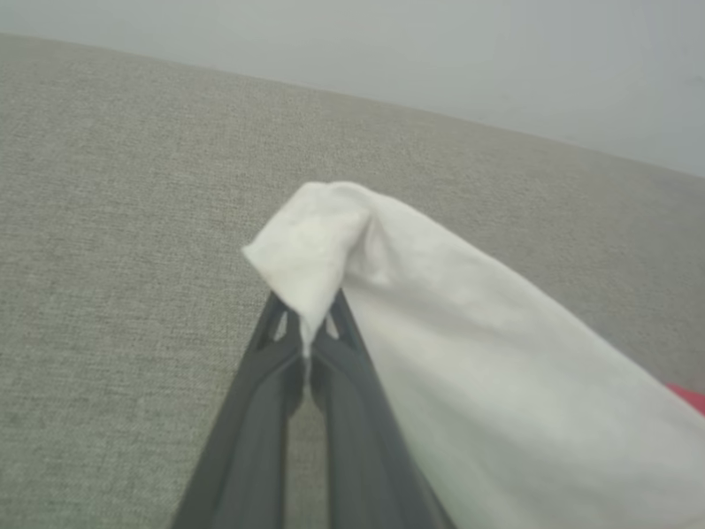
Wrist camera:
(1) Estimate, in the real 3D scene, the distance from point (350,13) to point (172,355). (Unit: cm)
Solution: 47.7 centimetres.
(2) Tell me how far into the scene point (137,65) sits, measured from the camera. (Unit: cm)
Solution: 32.8 centimetres.
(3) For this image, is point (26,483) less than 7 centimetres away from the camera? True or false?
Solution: False.
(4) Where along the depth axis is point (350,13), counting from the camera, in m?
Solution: 0.499 metres.
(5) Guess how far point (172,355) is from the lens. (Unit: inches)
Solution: 6.1 inches.
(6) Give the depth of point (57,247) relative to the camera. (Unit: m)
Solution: 0.174 metres.
